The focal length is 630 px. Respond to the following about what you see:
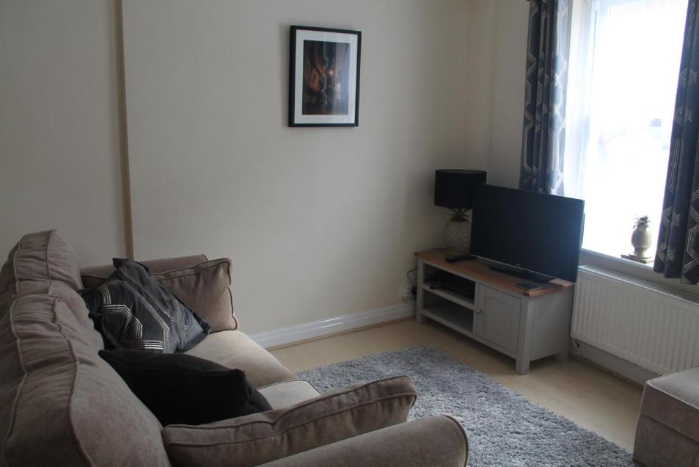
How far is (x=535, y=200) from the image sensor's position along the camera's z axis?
3665mm

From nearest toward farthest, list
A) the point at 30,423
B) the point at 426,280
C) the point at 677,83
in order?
the point at 30,423 < the point at 677,83 < the point at 426,280

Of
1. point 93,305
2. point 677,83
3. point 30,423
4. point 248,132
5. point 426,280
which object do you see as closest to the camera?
point 30,423

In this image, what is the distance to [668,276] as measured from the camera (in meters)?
3.14

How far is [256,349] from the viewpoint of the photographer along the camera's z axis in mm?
2781

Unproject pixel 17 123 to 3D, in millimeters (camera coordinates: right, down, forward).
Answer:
(-1612, -532, 3038)

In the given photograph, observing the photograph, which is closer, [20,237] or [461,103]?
[20,237]

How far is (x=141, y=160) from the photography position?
11.0 ft

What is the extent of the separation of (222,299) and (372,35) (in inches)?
78.6

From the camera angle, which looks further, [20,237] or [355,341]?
[355,341]

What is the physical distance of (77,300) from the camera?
215 cm

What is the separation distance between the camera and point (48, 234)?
274 cm

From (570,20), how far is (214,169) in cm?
224

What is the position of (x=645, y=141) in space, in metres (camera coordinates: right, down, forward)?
(1.64, -0.51, 3.44)

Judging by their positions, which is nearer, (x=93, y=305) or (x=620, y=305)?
(x=93, y=305)

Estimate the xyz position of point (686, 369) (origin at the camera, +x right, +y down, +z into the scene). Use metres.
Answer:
(1.64, 0.66, 3.03)

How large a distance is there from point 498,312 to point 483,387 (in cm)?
52

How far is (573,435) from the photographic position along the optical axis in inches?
116

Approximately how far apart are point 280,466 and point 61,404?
1.52 ft

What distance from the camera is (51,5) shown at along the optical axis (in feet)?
9.90

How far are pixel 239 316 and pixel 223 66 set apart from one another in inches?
58.3

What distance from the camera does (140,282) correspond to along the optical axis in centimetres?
260

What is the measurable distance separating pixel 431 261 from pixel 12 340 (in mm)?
3063
